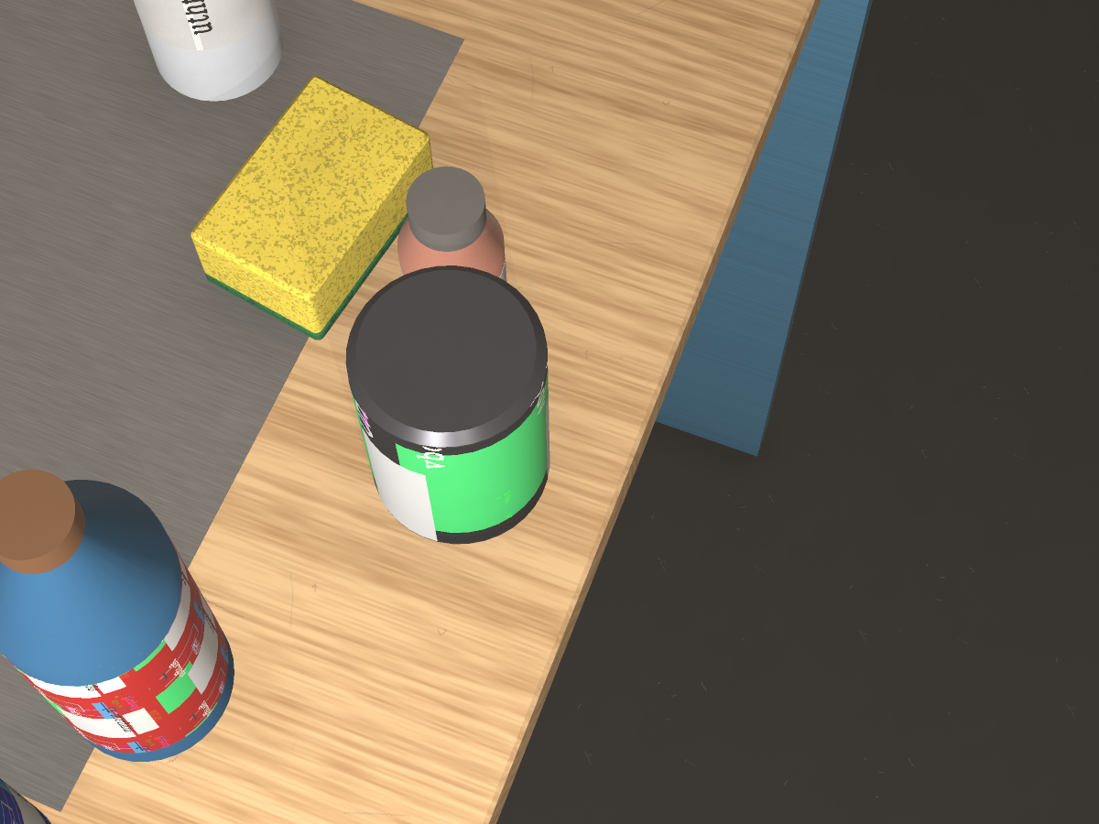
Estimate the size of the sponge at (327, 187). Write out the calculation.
Physical span ≈ 10.1 cm
Endpoints: (246, 300), (384, 110)
Apparent span = sqrt((384 - 246)^2 + (300 - 110)^2) = 235 px
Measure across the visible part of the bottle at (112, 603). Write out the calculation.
Physical span ≈ 6.5 cm
Endpoints: (10, 662), (183, 563)
Apparent span = sqrt((183 - 10)^2 + (662 - 563)^2) = 199 px
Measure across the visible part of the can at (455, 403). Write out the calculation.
Physical span ≈ 7.1 cm
Endpoints: (355, 406), (547, 402)
Apparent span = sqrt((547 - 355)^2 + (406 - 402)^2) = 192 px
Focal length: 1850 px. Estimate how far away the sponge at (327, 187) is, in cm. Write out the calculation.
Depth = focal length * physical span / apparent span = 1850 * 10.1 / 235 = 79.5 cm
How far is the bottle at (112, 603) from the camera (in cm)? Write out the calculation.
Depth = focal length * physical span / apparent span = 1850 * 6.5 / 199 = 60.4 cm
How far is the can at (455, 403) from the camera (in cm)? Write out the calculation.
Depth = focal length * physical span / apparent span = 1850 * 7.1 / 192 = 68.4 cm
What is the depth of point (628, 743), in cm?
160.9
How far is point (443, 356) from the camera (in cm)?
67.2
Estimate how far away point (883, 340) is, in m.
1.77
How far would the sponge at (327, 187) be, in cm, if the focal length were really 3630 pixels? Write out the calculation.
Depth = focal length * physical span / apparent span = 3630 * 10.1 / 235 = 156.0 cm
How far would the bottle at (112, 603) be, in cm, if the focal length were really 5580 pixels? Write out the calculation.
Depth = focal length * physical span / apparent span = 5580 * 6.5 / 199 = 182.3 cm
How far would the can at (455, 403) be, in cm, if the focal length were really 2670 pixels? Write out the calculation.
Depth = focal length * physical span / apparent span = 2670 * 7.1 / 192 = 98.7 cm
